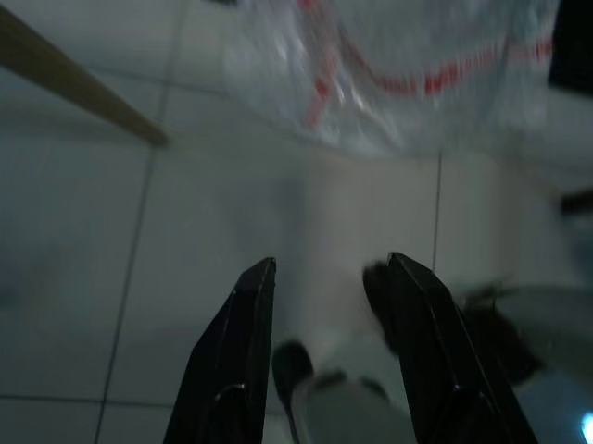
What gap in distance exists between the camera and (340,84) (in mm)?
710

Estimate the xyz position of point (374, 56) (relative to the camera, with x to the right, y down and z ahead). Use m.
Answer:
(0.120, -0.270, 0.629)

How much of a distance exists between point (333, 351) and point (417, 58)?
0.52 m

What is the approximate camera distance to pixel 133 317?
2.177ft

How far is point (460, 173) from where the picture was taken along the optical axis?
0.81 metres

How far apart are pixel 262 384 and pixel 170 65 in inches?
30.14

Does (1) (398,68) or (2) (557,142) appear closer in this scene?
(1) (398,68)

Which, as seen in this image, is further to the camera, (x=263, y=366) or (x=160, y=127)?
(x=160, y=127)

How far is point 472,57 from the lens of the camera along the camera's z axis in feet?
1.99

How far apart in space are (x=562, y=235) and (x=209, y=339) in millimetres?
980

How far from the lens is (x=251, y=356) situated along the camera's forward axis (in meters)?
0.08

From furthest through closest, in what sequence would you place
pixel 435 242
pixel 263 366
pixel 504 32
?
pixel 435 242 > pixel 504 32 > pixel 263 366

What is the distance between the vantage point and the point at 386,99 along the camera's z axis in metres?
0.69

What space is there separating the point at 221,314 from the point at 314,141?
0.68 m

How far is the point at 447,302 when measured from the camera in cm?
8.5

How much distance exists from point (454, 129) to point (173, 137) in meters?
0.53

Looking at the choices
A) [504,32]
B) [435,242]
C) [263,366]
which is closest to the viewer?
[263,366]

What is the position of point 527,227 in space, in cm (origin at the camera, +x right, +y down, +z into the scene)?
(49.6, 1.3, 84.2)

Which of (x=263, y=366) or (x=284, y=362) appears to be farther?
(x=284, y=362)

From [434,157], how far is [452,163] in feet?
0.18

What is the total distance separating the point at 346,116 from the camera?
72.1 cm

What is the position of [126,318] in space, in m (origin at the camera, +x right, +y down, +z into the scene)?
(-0.303, 0.169, 0.662)

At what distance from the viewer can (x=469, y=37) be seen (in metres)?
0.58
